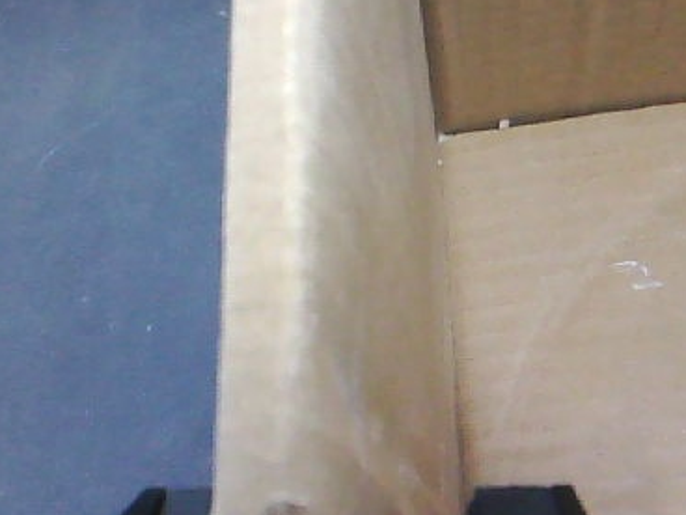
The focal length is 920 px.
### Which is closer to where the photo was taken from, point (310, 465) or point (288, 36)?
Point (310, 465).

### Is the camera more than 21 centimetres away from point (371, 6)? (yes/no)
No.

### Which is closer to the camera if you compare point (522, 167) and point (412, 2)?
Point (412, 2).

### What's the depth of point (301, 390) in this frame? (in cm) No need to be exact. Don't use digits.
Nine centimetres.

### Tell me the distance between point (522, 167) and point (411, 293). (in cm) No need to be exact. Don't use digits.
Seventeen centimetres.

